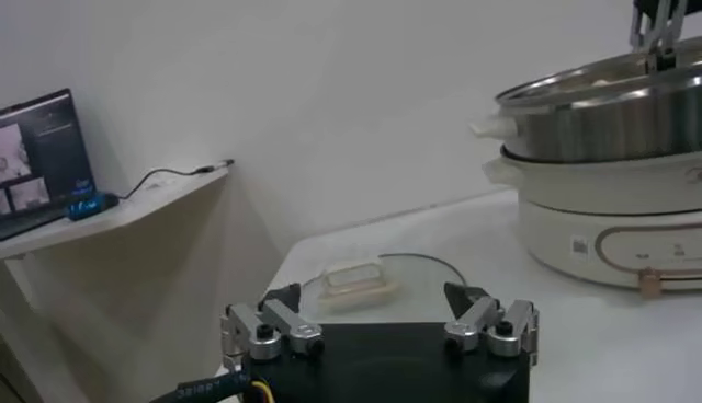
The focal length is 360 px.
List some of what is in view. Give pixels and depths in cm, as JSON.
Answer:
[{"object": "steamer", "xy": [603, 111], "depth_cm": 32.6}]

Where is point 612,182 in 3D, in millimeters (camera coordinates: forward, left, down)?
(345, -250, -22)

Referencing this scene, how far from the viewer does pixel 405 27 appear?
703 mm

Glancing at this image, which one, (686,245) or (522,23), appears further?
(522,23)

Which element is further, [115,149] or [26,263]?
[26,263]

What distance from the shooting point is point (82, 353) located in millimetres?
1017

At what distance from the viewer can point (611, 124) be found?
32.7 centimetres

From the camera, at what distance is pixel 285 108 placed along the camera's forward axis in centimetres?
76.8

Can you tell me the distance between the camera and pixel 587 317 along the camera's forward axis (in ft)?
1.19

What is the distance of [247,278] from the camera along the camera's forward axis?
89.7 centimetres

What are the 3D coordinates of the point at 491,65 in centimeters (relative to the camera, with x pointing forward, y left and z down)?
(71.0, -27.2, -27.7)

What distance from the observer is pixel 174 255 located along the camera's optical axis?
896 mm

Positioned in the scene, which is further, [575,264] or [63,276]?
[63,276]

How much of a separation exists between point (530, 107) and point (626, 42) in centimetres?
48.7

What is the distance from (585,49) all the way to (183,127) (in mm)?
843

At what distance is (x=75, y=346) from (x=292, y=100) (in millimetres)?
943

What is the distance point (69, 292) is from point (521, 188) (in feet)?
3.70

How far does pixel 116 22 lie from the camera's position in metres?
0.74
